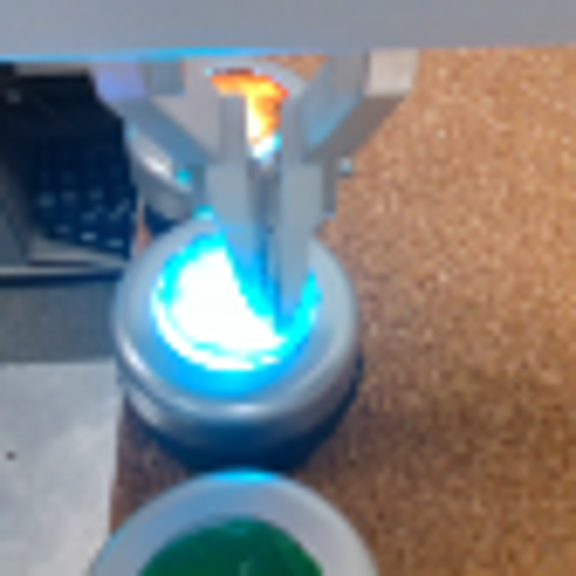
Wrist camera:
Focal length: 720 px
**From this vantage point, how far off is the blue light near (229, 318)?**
around 188 millimetres

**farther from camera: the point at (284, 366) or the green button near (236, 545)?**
the point at (284, 366)

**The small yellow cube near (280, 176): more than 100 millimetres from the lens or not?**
not found

